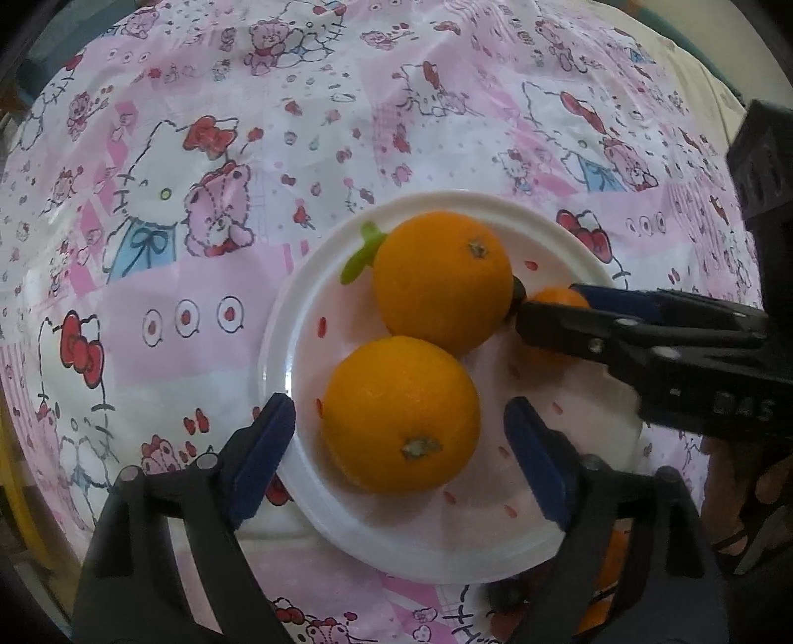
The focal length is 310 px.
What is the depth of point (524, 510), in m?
0.123
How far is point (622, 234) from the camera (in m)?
0.177
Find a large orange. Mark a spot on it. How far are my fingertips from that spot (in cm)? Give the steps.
Where the fingertips would meet: at (398, 397), depth ≈ 13.1 cm
Large orange: at (400, 405), depth ≈ 9.3 cm
Forward = object depth - fingertip depth = 9.3 - 13.1 = -3.8 cm
Right of the fingertips ≈ 0.1 cm
Down from the fingertips ≈ -0.7 cm
Total distance = √(forward² + right² + down²) = √((-3.8)² + 0.1² + (-0.7)²) = 3.9 cm
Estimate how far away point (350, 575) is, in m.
0.112
